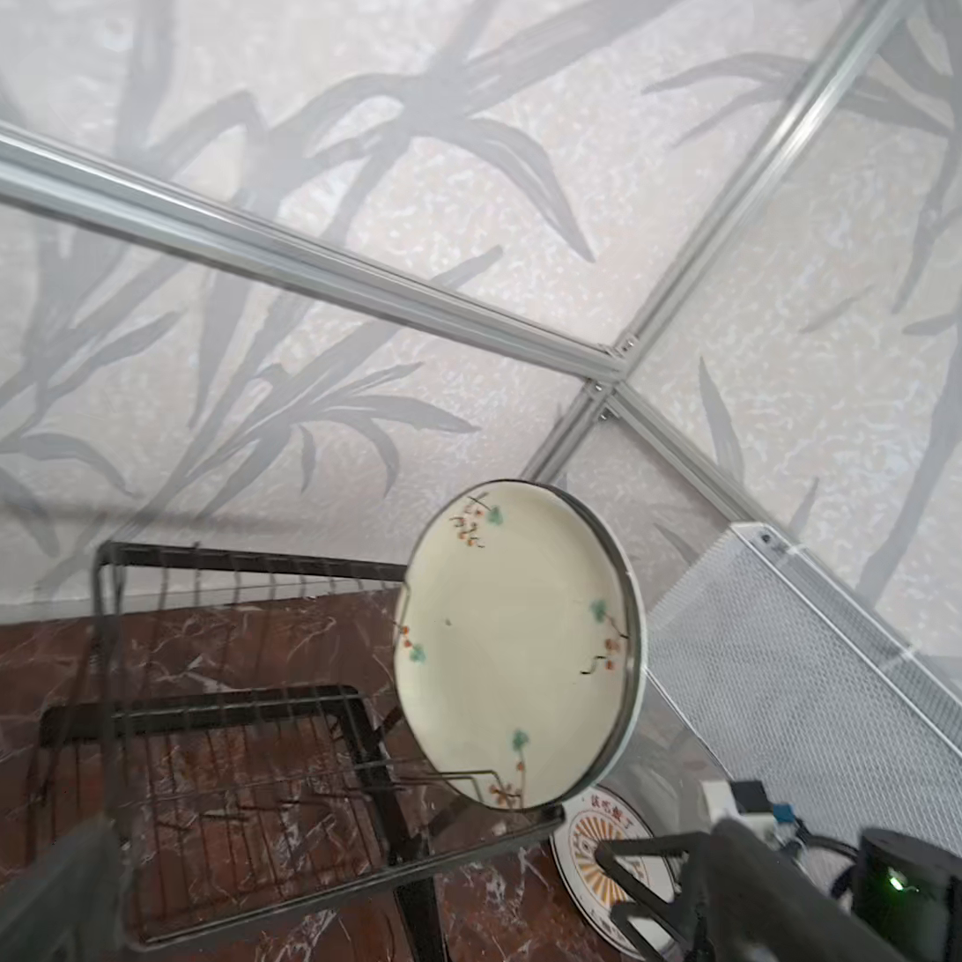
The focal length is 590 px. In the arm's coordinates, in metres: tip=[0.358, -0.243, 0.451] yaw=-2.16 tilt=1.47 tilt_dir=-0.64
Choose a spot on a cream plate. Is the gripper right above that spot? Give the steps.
Cream plate: pixel (521, 651)
Where the gripper would land: below the picture
Offset right in the picture ≈ 0.153 m
Offset up in the picture ≈ 0.227 m
Picture right, in the arm's axes = (cos(yaw), sin(yaw)) = (cos(-2.16), sin(-2.16)) = (-0.556, -0.831)
Picture up, in the arm's axes = (-sin(yaw), cos(yaw)) = (0.831, -0.556)
Move = offset right × picture right + offset up × picture up = 0.153 × (-0.556, -0.831) + 0.227 × (0.831, -0.556) = (0.104, -0.253) m
Goal = tip + move = (0.358, -0.243) + (0.104, -0.253) = (0.462, -0.496) m
Length of the move = √(0.104² + (-0.253)²) = 0.274 m
Lined up (within 0.02 m)? 0.274 ≥ 0.02, so no
